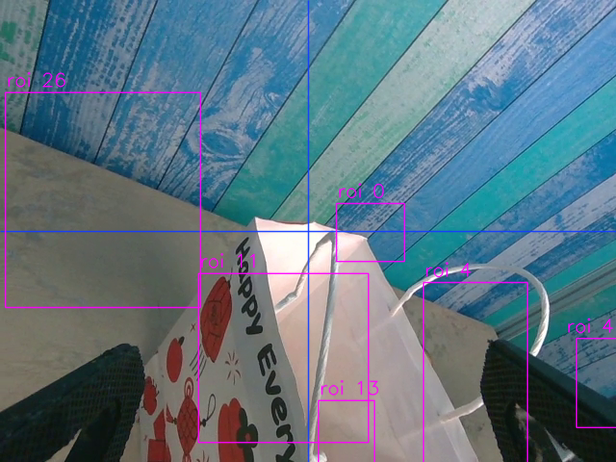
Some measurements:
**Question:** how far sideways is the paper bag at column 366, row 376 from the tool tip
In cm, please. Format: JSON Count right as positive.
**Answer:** {"right_cm": 4.4}

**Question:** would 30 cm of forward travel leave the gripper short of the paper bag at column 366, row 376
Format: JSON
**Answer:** {"answer": false}

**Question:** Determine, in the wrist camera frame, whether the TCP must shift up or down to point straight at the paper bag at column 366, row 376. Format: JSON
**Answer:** {"answer": "down"}

